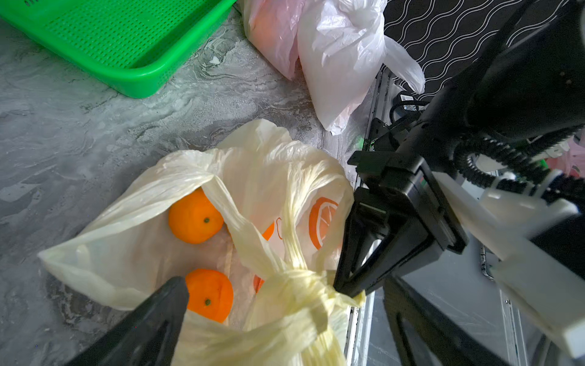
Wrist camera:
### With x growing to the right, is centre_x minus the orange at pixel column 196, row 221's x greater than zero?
yes

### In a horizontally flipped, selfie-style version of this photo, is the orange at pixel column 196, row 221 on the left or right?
right

